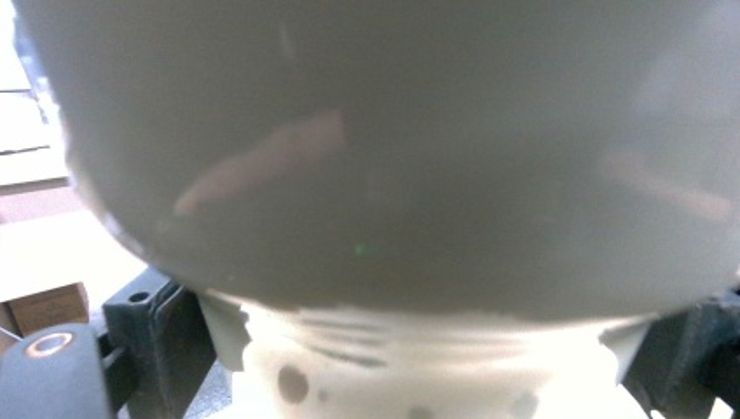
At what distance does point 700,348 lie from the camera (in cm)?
6.7

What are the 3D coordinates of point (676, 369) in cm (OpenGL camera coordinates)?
(5.6, -2.9, -6.9)

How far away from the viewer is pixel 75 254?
3.852 feet

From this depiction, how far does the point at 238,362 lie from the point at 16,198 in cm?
138.3

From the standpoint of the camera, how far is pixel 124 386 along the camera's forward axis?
66mm

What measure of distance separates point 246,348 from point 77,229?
4.576ft

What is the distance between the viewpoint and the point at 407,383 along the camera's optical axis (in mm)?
64

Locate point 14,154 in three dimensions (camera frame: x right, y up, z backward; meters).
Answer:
(-0.965, 0.150, -1.023)

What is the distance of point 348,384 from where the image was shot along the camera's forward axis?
0.07 metres

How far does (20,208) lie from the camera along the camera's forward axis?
107.2 cm

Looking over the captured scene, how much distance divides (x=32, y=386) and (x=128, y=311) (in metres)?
0.02

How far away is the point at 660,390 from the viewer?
7.2 cm

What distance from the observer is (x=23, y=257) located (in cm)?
111.1

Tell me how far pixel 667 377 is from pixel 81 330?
10.7 cm

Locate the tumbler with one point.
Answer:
(393,175)
